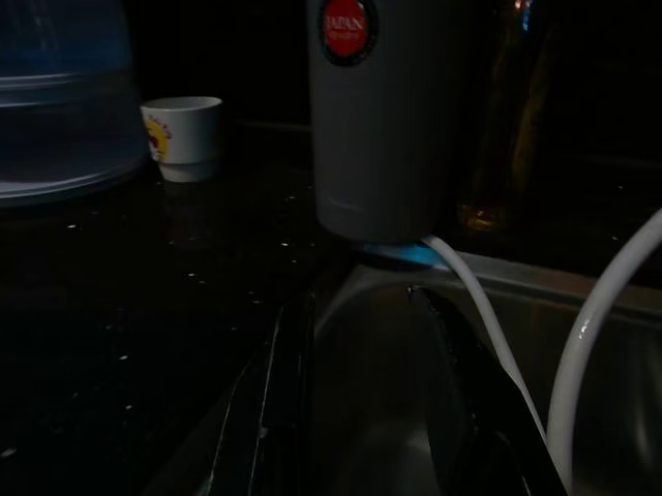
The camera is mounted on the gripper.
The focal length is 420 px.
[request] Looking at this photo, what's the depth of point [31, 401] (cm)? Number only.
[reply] 19.5
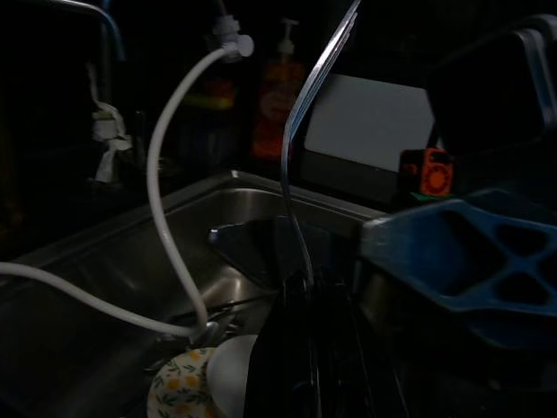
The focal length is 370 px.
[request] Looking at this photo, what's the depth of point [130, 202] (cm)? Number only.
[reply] 48.5
